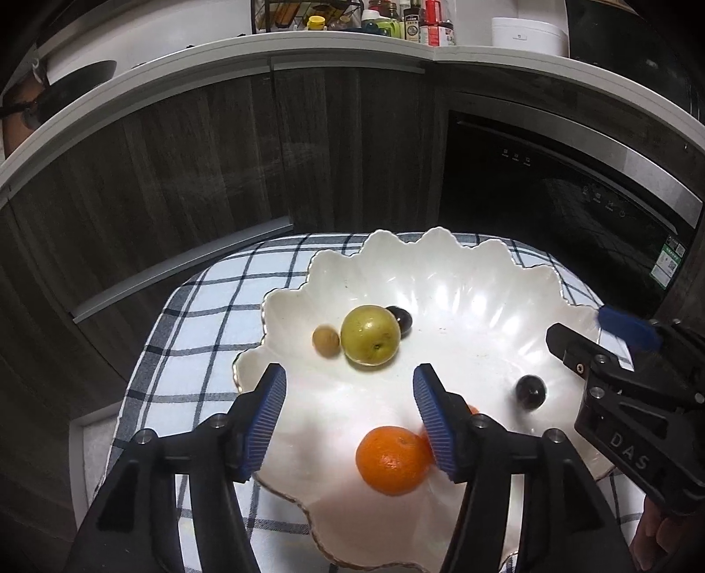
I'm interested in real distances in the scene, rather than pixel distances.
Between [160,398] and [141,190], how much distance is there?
38.3 cm

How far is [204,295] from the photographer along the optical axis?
29.9cm

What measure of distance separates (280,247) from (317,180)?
24.1 centimetres

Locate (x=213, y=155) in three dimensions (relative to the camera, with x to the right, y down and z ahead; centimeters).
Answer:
(-24.5, -26.0, 39.3)

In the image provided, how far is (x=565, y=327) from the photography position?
123mm

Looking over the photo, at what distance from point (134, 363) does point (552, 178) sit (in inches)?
41.33

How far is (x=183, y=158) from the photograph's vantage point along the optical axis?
1.197 feet

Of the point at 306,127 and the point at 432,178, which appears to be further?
the point at 432,178

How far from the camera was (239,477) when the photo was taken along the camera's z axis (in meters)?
0.060

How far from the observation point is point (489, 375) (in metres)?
0.208

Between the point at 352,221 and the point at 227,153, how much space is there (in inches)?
13.42

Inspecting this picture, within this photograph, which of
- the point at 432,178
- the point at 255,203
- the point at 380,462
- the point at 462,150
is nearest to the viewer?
the point at 380,462

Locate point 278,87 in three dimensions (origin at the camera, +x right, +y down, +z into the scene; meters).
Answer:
(-0.128, -0.382, 0.366)

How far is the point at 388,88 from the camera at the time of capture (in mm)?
454

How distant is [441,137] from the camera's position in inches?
22.21

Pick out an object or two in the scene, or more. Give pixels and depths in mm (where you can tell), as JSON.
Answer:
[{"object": "small brown fruit", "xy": [326, 339], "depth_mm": 219}, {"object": "dark plum", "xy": [531, 392]}, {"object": "small dark fruit", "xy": [400, 320]}, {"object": "black built-in appliance", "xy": [550, 211], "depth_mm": 405}, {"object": "green pear-like fruit", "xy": [371, 334], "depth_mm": 199}, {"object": "white scalloped bowl", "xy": [476, 273], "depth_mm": 252}]

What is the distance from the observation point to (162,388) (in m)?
0.206

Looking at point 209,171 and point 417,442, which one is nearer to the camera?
point 417,442
